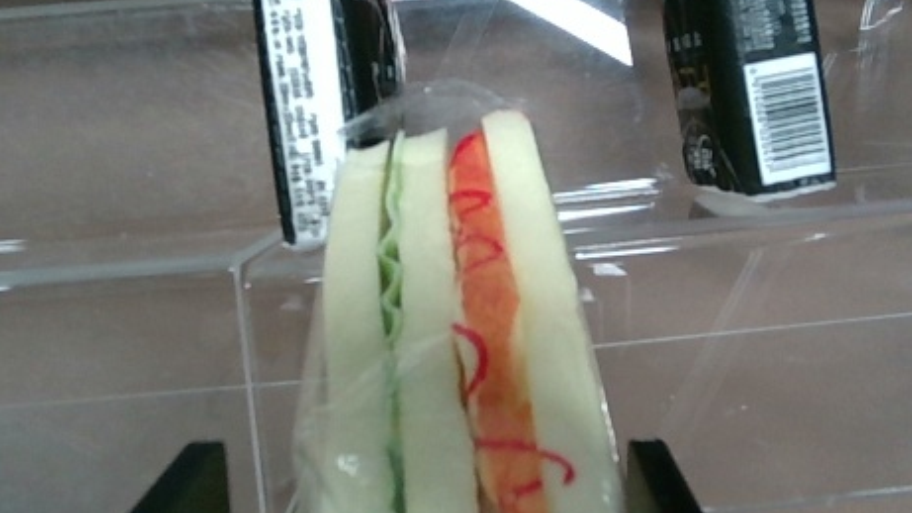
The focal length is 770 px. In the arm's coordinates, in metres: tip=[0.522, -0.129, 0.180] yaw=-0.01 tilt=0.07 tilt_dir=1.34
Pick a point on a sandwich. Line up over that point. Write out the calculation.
Sandwich: at (456, 412)
Going straight down, the gripper lands at: (433, 455)
Error right in the image ~ 0.006 m
Error up in the image ~ 0.015 m
Image right, in the arm's axes = (cos(yaw), sin(yaw)) = (cos(-0.01), sin(-0.01)) = (1.000, -0.010)
Image up, in the arm's axes = (-sin(yaw), cos(yaw)) = (0.010, 1.000)
Move = error right * image right + error up * image up = 0.006 * (1.000, -0.010) + 0.015 * (0.010, 1.000) = (0.006, 0.015) m
Goal = tip + move = (0.522, -0.129) + (0.006, 0.015) = (0.528, -0.114) m
Distance to move = sqrt(0.006**2 + 0.015**2) = 0.016 m
Already lined up (within 0.02 m)? 0.016 < 0.02, so yes
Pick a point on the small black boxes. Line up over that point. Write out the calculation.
Small black boxes: at (750, 46)
Going straight down, the gripper lands at: (433, 455)
Error right in the image ~ 0.083 m
Error up in the image ~ 0.087 m
Image right, in the arm's axes = (cos(yaw), sin(yaw)) = (cos(-0.01), sin(-0.01)) = (1.000, -0.010)
Image up, in the arm's axes = (-sin(yaw), cos(yaw)) = (0.010, 1.000)
Move = error right * image right + error up * image up = 0.083 * (1.000, -0.010) + 0.087 * (0.010, 1.000) = (0.084, 0.086) m
Goal = tip + move = (0.522, -0.129) + (0.084, 0.086) = (0.606, -0.043) m
Distance to move = sqrt(0.084**2 + 0.086**2) = 0.120 m
Already lined up (within 0.02 m)? 0.120 >= 0.02, so no
